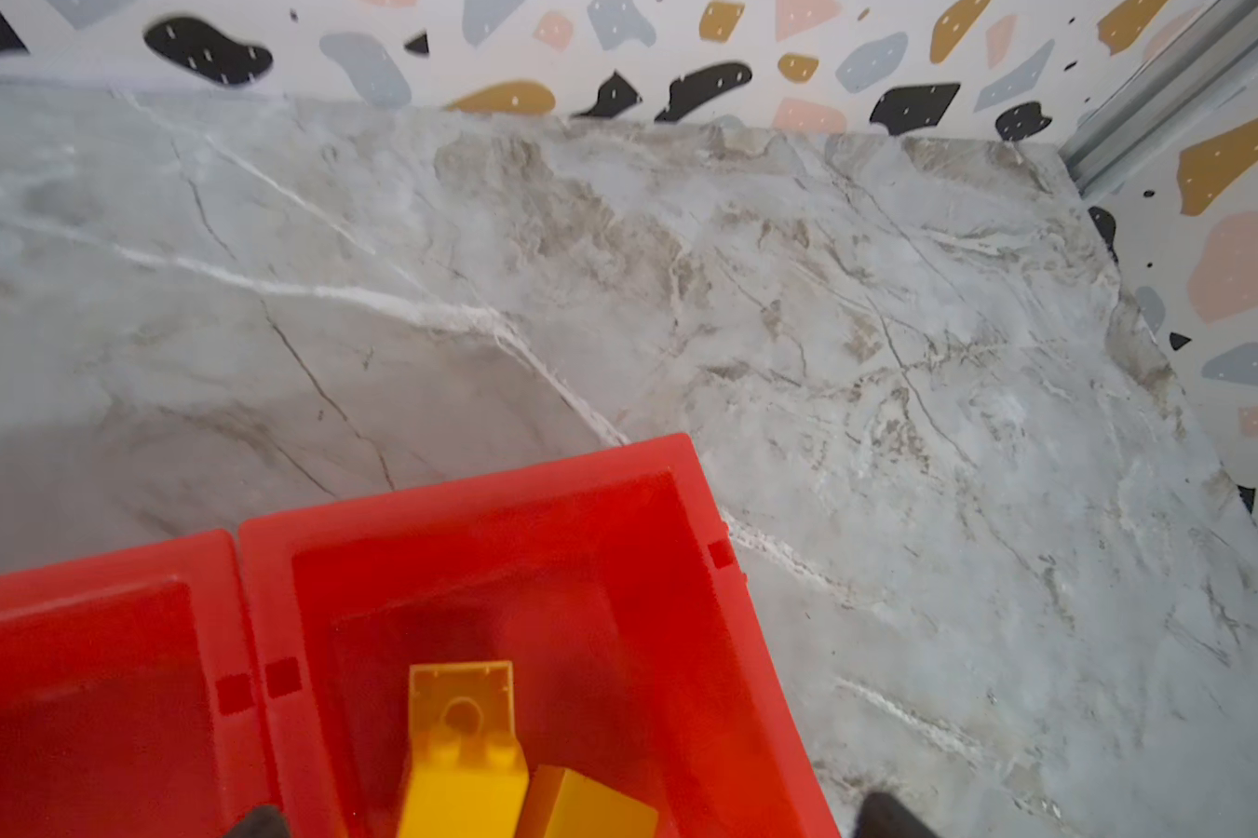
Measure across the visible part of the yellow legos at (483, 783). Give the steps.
Real size ≈ 3.2 cm
Edges: (408, 775), (526, 789)
Size in the image = √((526 - 408)² + (789 - 775)²) = 119 px
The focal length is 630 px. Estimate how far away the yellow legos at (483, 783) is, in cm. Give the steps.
Depth = focal length × real size / size in the image = 630 × 3.2 / 119 = 16.9 cm
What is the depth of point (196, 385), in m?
0.228
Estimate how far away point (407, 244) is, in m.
0.272
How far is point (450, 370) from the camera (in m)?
0.256
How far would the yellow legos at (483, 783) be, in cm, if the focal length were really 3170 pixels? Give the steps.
Depth = focal length × real size / size in the image = 3170 × 3.2 / 119 = 85.2 cm
